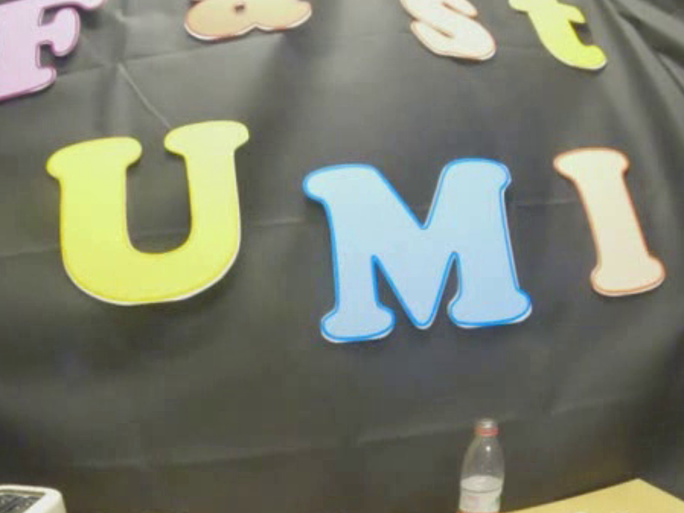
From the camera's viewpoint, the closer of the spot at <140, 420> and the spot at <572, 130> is the spot at <140, 420>.
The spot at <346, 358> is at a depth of 774 millimetres.
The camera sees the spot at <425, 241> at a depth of 841 millimetres.
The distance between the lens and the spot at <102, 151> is 780 millimetres.
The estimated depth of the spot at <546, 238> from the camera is 879 millimetres.
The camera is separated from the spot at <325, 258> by 804 millimetres.
